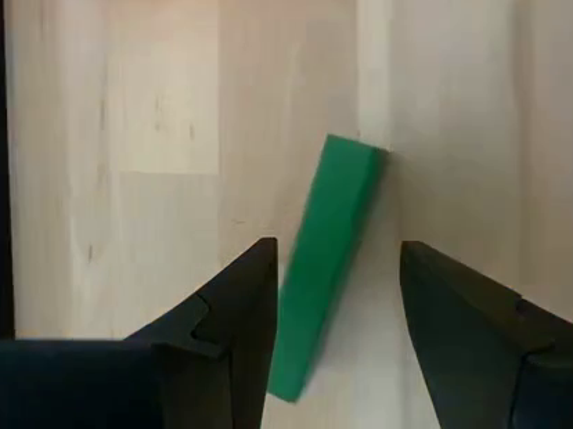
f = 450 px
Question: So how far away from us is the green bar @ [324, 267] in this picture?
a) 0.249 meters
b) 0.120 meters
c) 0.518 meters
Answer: b)

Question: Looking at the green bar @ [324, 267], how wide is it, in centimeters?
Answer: 1.6 centimeters

